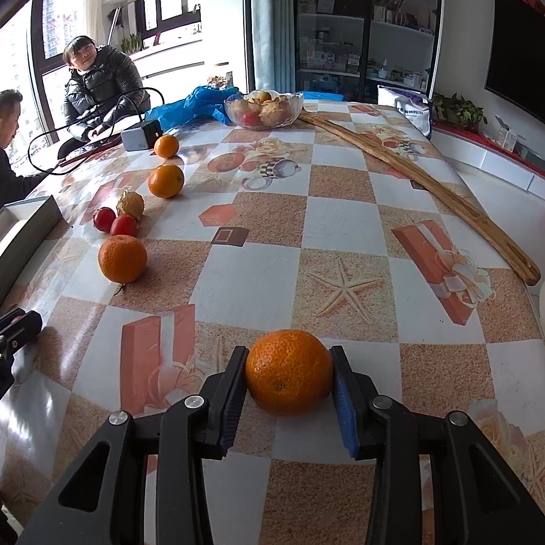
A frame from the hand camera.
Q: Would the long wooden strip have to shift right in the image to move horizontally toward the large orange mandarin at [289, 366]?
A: no
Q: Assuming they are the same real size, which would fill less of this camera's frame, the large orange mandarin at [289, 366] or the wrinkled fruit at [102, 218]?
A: the wrinkled fruit
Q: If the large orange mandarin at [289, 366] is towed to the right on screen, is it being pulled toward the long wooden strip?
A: yes
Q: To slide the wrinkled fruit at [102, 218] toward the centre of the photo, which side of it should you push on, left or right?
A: left
